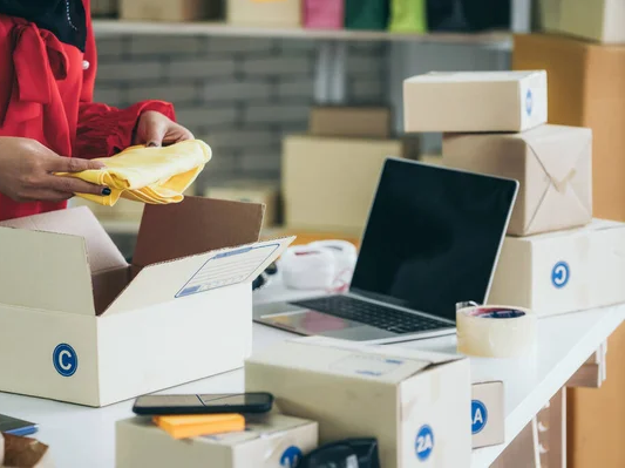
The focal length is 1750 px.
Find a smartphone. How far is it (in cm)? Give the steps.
Pixel: (203, 404)
Opposite edges: (134, 406), (272, 401)
Span in the image = √((272 - 134)² + (406 - 401)²) = 138 px
Actual span ≈ 13.3 cm
Distance = focal length · actual span / span in the image = 1750 · 13.3 / 138 = 168.7 cm
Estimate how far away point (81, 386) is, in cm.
194.3
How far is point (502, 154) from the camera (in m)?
2.373
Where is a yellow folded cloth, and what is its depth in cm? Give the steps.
Pixel: (148, 173)
Opposite edges: (56, 174), (211, 156)
Span in the image = √((211 - 56)² + (174 - 156)²) = 156 px
Actual span ≈ 18.2 cm
Distance = focal length · actual span / span in the image = 1750 · 18.2 / 156 = 204.2 cm
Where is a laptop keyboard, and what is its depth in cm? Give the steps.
Pixel: (372, 314)
Opposite edges: (294, 302), (450, 326)
Span in the image = √((450 - 294)² + (326 - 302)²) = 158 px
Actual span ≈ 21.1 cm
Distance = focal length · actual span / span in the image = 1750 · 21.1 / 158 = 233.7 cm
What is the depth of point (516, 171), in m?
2.356
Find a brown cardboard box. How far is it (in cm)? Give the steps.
Pixel: (535, 173)
Opposite edges: (445, 135), (591, 199)
Span in the image = √((591 - 445)² + (199 - 135)²) = 159 px
Actual span ≈ 21.8 cm
Distance = focal length · actual span / span in the image = 1750 · 21.8 / 159 = 239.9 cm
